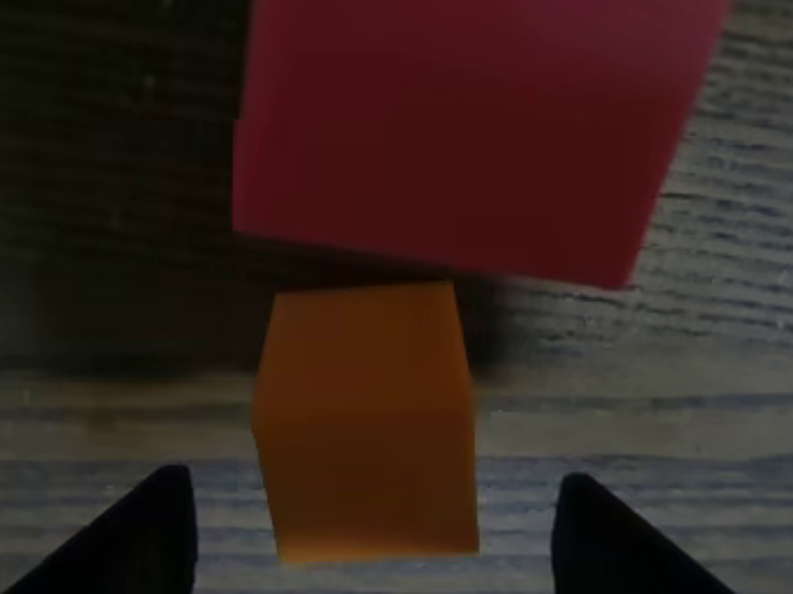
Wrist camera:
Please tell me the depth of the orange cube as seen from the camera.
Options: 0.043m | 0.085m | 0.022m | 0.168m
=> 0.085m
In image space from the wrist cam, does the gripper go up or down toward the orange cube?
Options: up | down
=> up
